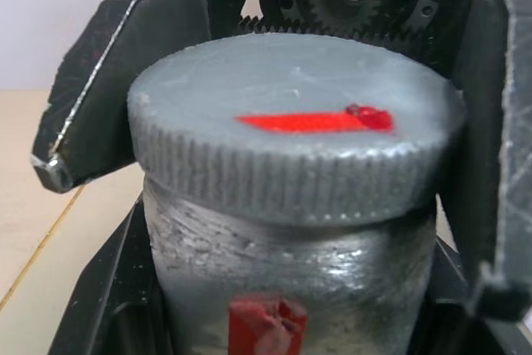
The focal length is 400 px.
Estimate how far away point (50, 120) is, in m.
0.055
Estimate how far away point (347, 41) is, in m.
0.070
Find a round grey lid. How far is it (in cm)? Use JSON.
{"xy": [286, 129], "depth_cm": 5.0}
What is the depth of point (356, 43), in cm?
7.0
